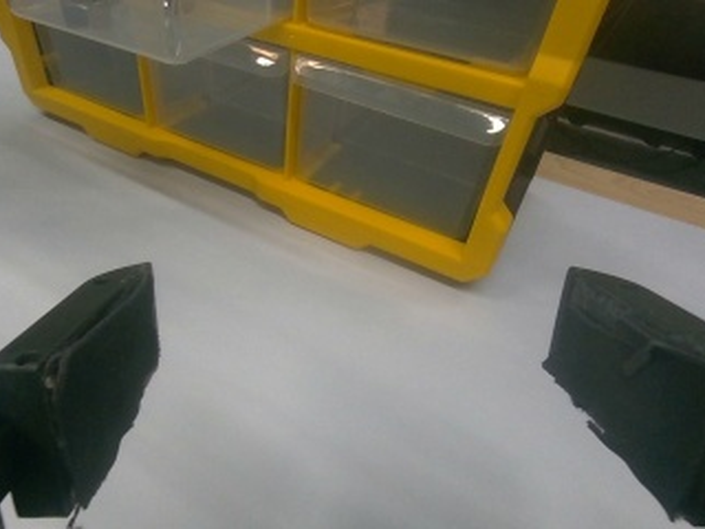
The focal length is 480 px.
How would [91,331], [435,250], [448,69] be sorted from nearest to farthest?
[91,331], [448,69], [435,250]

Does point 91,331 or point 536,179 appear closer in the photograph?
point 91,331

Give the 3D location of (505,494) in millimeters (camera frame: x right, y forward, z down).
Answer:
(62, 201, 94)

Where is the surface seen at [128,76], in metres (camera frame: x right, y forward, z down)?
(-0.161, 0.330, -0.136)

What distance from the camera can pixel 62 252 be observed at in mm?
268

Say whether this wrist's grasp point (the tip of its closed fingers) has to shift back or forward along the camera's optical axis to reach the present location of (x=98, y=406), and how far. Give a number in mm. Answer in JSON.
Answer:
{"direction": "back", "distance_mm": 46}

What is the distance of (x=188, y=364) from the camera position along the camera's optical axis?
224 mm

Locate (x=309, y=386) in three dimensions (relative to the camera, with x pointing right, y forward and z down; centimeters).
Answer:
(-2.1, 22.5, 5.8)

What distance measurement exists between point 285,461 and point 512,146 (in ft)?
0.565

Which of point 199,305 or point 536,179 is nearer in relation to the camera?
point 199,305

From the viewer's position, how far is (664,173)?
1659 mm

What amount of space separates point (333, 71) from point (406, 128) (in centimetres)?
4.8

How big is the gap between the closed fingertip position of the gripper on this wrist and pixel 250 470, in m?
0.118

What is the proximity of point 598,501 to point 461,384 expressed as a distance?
0.070m

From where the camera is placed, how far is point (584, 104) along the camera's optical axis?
1617 mm

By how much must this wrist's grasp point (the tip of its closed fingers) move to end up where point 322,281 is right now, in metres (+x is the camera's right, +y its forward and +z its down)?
(-0.015, 0.166, 0.003)

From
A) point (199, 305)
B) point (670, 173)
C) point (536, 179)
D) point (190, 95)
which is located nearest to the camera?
point (199, 305)

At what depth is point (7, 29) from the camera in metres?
0.342

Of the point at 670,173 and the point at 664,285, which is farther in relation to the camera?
the point at 670,173

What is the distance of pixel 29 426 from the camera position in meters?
0.058

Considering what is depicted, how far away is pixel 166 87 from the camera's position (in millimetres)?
319

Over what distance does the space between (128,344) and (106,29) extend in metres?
0.186

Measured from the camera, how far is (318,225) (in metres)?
0.304

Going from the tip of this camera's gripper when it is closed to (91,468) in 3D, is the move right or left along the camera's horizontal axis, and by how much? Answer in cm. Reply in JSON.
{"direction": "left", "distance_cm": 3.5}

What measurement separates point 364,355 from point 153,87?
0.239 m

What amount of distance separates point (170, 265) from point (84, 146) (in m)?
0.163

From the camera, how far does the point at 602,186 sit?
435 mm
